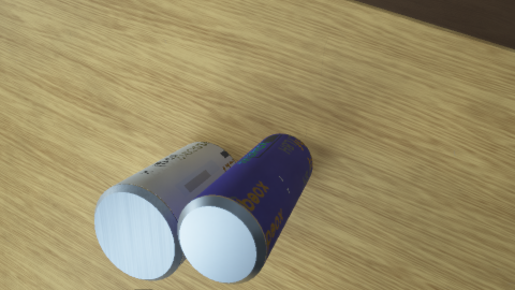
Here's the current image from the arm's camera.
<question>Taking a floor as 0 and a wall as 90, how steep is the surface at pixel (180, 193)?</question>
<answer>90 deg.</answer>
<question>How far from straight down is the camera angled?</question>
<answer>27 deg.</answer>
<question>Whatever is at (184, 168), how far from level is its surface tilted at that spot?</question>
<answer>90 deg.</answer>
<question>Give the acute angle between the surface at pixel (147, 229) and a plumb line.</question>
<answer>90 deg.</answer>
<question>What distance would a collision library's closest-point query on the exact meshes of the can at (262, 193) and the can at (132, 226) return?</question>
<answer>1.7 centimeters.</answer>
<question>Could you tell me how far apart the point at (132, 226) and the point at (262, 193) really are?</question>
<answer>10.0 centimeters.</answer>
